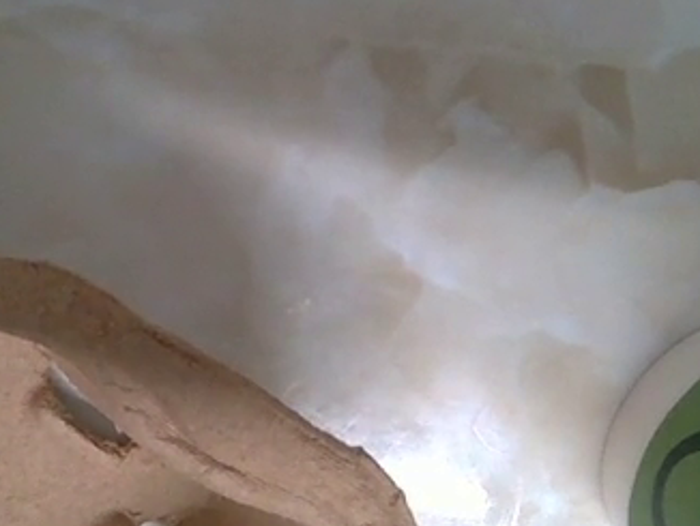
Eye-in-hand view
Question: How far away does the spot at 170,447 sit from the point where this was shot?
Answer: 4.2 in

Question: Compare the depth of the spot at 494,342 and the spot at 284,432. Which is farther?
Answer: the spot at 494,342

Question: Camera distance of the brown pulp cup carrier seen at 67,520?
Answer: 5.7 in

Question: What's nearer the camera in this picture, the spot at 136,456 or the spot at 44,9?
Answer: the spot at 44,9

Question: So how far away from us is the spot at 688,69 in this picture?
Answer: 6.2 in

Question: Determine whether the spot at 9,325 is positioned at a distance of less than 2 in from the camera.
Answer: no

